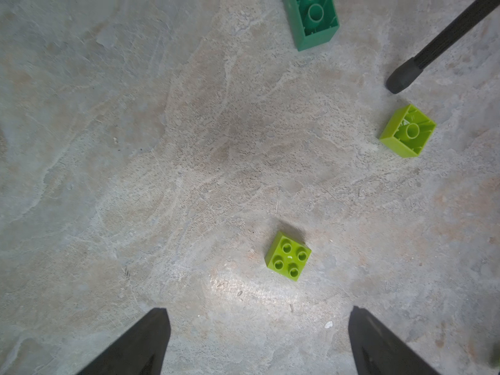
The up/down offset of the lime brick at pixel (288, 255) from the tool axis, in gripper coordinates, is 39 millimeters down.
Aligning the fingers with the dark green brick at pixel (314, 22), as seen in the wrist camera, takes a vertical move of 128 millimeters up.
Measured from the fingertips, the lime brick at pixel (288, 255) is 93 millimeters away.
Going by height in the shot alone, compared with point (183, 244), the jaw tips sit lower.
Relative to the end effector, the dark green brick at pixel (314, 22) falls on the right.
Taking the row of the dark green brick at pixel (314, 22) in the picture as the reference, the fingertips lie below it.
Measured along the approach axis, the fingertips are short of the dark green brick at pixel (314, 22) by 143 millimeters.
